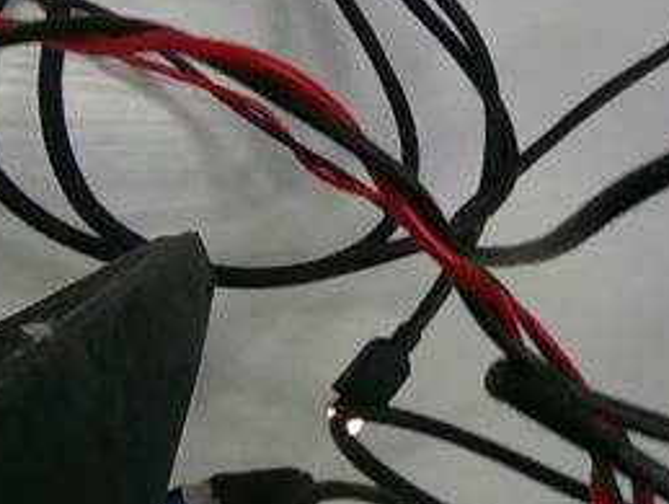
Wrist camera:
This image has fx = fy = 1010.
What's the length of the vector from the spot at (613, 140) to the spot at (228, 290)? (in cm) 20.8 cm.
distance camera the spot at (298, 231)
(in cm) 33.7 cm.
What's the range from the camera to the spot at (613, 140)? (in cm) 44.4 cm.
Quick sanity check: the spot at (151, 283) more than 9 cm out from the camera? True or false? True.
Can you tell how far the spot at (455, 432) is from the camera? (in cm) 37.5 cm.
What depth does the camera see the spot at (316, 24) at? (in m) 0.335 m.
